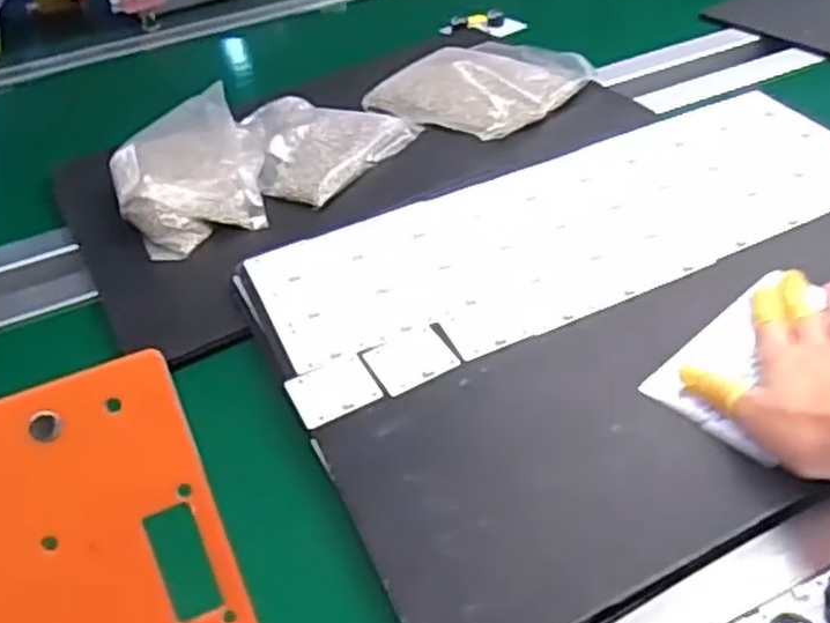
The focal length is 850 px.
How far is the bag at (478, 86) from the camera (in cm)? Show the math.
Endpoints: (369, 92), (579, 92)
Actual size ≈ 20.4 cm
Apparent size = 579 - 369 = 210 px
Distance = focal length · actual size / apparent size = 850 · 20.4 / 210 = 82.6 cm
